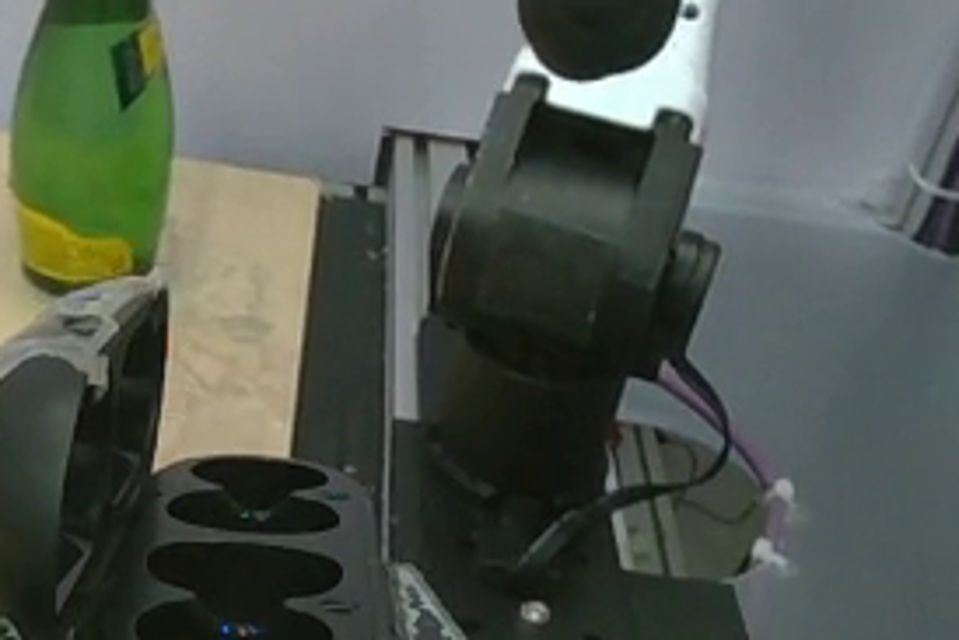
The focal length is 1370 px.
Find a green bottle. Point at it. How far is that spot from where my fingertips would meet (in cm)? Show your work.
Where the fingertips would meet: at (244, 597), depth ≈ 14.8 cm
Green bottle: at (92, 124), depth ≈ 54.5 cm
Ahead = object depth − fingertip depth = 54.5 − 14.8 = 39.7 cm
Right of the fingertips ≈ -8.2 cm
Down from the fingertips ≈ -12.3 cm
Total distance = √(ahead² + right² + down²) = √(39.7² + (-8.2)² + (-12.3)²) = 42.4 cm
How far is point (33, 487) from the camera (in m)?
0.099
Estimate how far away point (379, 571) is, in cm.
13.3
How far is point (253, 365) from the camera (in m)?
0.574
